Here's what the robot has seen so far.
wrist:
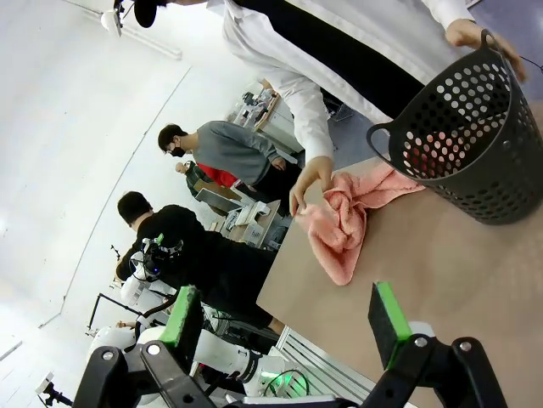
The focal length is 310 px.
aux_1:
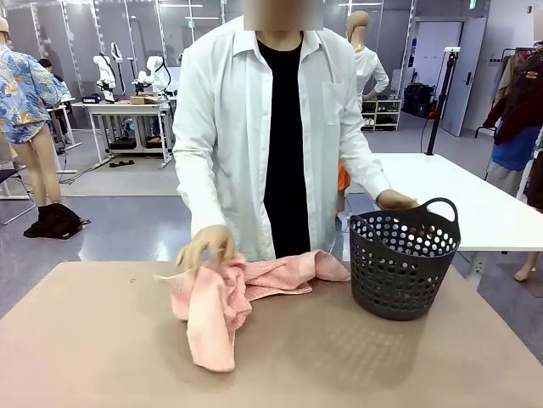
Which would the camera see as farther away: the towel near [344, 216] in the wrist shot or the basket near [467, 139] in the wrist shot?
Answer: The towel.
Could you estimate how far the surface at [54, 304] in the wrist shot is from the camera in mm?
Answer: Approx. 3604mm.
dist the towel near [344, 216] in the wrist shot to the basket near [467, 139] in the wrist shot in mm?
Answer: Approx. 376mm.
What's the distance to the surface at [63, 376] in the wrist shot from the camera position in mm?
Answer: Approx. 3175mm.
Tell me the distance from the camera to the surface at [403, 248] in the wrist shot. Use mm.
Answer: Approx. 635mm.
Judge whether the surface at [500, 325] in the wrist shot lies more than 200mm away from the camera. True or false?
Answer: True.
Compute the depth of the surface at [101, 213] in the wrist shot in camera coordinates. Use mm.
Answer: Approx. 3972mm.
